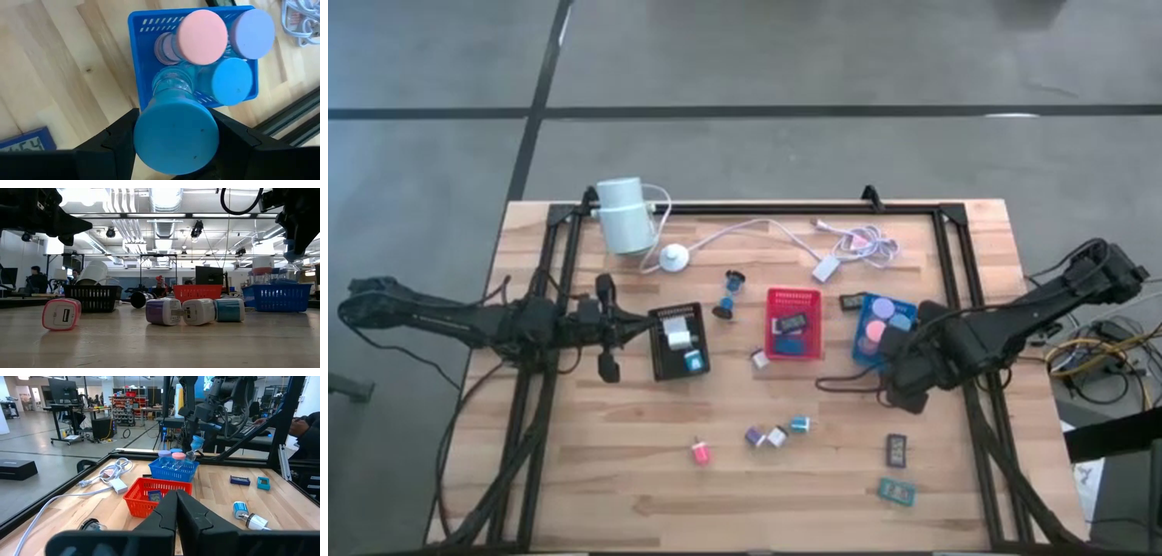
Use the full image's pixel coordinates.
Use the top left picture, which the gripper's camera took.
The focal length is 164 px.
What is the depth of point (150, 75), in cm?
22.3
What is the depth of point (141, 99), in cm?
16.7
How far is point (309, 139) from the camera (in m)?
0.300
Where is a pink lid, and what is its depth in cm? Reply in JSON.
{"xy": [201, 36], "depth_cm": 13.0}
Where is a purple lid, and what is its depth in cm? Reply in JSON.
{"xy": [252, 34], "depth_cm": 14.2}
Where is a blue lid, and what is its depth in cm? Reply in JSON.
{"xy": [231, 82], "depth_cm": 14.2}
